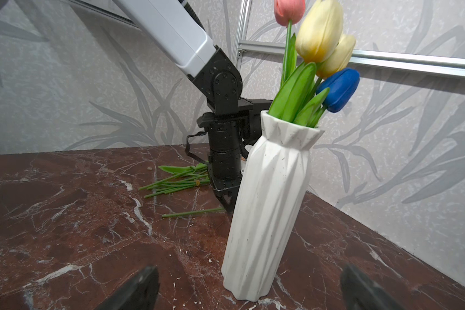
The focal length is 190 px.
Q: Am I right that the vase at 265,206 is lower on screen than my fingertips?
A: no
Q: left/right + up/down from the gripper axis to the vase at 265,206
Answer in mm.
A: 22 millimetres right; 45 millimetres down
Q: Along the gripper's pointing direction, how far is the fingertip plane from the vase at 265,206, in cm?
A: 10.8 centimetres
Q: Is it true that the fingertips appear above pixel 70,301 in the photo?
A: yes
